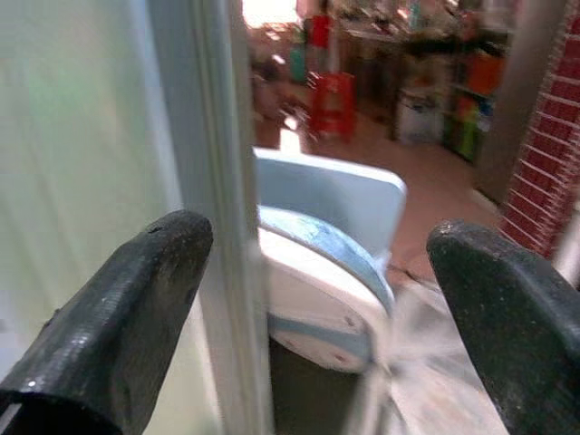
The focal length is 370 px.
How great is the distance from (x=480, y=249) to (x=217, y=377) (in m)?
0.212

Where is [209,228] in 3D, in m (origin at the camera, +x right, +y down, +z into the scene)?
(-0.023, 0.004, 0.105)

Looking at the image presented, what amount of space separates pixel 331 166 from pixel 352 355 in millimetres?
341

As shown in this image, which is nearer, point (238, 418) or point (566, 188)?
point (238, 418)

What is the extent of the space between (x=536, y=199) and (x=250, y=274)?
114.6 centimetres

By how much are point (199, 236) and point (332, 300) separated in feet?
0.788

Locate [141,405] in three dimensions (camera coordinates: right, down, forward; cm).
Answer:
(-2.6, 3.4, 6.4)

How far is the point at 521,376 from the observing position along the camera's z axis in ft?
0.219

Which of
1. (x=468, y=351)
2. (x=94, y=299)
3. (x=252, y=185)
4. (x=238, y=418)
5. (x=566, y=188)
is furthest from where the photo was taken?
(x=566, y=188)

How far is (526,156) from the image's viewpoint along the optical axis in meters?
1.087

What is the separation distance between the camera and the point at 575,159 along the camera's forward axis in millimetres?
933

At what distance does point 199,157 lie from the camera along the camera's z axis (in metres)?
0.168

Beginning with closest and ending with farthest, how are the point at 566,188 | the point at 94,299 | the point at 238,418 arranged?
the point at 94,299 → the point at 238,418 → the point at 566,188

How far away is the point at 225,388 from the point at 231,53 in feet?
0.693

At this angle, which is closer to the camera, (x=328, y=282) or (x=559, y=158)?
(x=328, y=282)

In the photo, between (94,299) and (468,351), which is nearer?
(94,299)

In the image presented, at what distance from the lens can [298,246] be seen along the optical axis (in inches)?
11.56

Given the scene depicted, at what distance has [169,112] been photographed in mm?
155

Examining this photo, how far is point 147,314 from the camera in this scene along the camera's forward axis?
6.5cm

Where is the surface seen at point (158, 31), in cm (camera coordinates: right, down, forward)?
(-5.0, -6.9, 13.7)

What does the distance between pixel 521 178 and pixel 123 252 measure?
1289 millimetres

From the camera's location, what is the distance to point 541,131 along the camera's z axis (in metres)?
1.024

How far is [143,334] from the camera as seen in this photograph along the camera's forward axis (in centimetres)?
6.4
